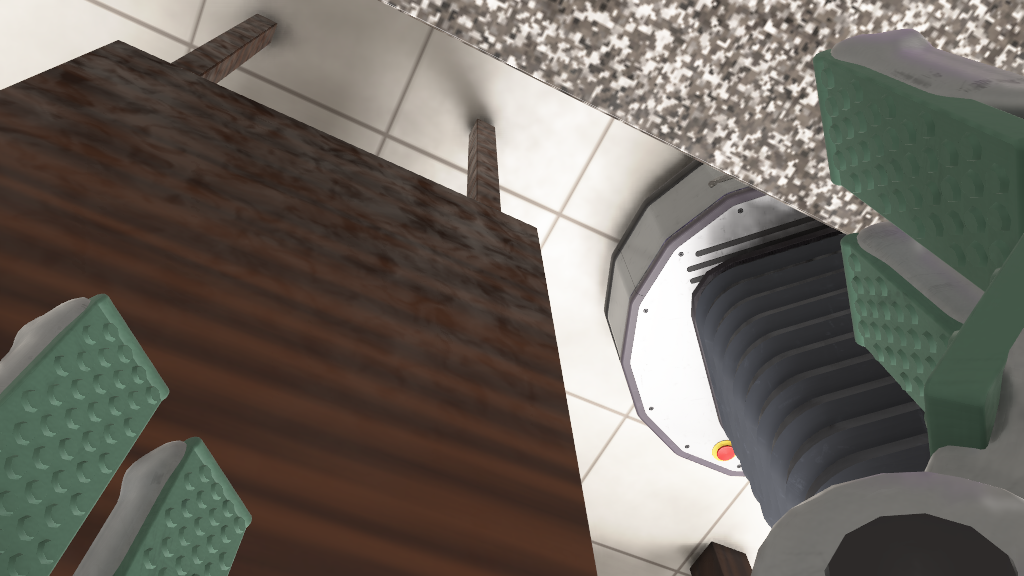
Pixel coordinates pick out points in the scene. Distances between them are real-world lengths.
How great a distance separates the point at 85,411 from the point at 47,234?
0.429 m

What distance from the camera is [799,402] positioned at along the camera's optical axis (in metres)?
0.927

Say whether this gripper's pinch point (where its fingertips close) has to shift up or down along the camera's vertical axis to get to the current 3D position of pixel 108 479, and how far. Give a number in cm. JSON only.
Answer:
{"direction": "down", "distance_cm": 2.3}

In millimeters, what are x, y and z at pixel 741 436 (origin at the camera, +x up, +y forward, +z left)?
(-220, 1157, -339)

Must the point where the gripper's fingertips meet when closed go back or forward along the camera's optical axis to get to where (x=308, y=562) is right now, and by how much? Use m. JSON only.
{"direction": "forward", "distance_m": 0.233}

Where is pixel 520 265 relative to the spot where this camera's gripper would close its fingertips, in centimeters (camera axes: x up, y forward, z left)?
(2.7, 65.6, -1.1)

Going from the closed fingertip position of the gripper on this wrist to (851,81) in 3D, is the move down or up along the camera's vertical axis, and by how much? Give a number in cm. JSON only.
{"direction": "up", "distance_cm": 3.1}

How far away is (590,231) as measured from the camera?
1488 mm

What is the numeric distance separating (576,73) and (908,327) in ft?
1.234

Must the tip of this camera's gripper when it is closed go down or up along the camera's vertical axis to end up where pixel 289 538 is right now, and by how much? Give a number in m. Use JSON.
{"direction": "down", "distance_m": 0.114}

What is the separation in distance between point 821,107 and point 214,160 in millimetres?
632

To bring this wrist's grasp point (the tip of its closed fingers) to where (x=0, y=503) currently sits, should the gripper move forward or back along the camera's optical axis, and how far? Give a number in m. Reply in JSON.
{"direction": "back", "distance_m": 0.036}

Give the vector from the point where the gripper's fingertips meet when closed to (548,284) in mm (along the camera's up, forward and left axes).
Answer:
(11, 1407, -74)

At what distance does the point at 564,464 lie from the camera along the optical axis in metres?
0.526

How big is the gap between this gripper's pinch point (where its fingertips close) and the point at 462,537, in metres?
0.322

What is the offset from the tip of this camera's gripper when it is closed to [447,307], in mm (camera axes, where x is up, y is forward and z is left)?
(-11, 508, 50)

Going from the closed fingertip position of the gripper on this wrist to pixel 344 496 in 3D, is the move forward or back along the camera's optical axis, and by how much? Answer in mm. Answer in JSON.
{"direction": "forward", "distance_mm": 279}

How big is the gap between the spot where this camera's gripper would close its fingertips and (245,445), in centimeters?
31.7

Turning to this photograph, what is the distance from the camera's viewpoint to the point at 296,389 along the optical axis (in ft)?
1.517

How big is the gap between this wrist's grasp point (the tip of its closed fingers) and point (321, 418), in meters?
0.346
